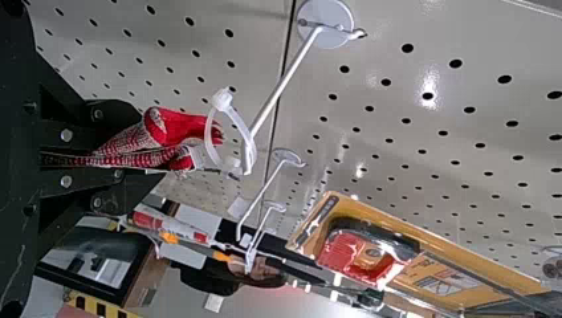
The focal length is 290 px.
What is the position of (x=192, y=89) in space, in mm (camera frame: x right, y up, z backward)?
(-82, 63, -264)

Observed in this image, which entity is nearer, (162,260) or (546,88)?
(546,88)

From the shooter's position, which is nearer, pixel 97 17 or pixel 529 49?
pixel 529 49

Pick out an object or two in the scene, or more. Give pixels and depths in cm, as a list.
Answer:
- hook (276,96): 14.8 cm

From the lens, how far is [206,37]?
0.683 ft

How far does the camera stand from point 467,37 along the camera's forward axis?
0.151 metres

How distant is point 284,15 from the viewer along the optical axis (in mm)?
175

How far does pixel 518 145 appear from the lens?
202 mm

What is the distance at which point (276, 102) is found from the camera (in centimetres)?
24.7

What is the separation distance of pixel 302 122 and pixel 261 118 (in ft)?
0.389

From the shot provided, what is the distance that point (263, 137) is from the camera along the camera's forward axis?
0.983ft

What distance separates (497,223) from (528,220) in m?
0.027

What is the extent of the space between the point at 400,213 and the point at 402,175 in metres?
0.094

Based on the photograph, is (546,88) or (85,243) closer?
(546,88)

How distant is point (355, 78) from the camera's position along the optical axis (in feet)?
0.649

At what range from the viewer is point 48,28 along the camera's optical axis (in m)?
0.253

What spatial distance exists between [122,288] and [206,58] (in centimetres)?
132.3

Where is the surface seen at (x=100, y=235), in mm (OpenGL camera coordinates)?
(-1068, -456, -1676)
